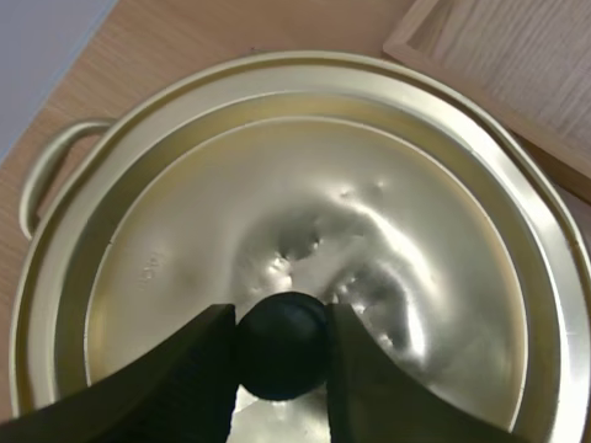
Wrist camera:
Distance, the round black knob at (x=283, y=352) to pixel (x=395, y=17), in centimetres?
18 cm
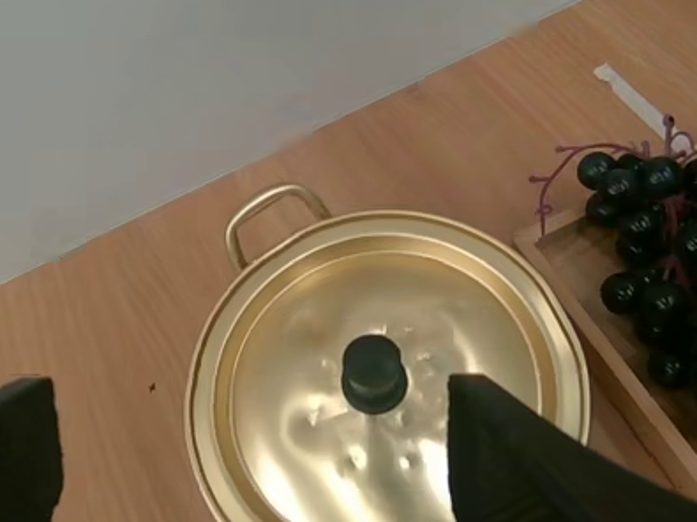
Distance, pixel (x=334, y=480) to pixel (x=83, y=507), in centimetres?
16 cm
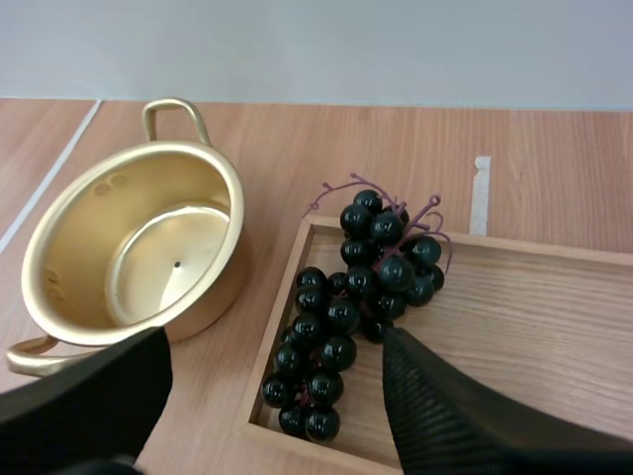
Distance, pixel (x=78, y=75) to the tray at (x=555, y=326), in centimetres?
54 cm
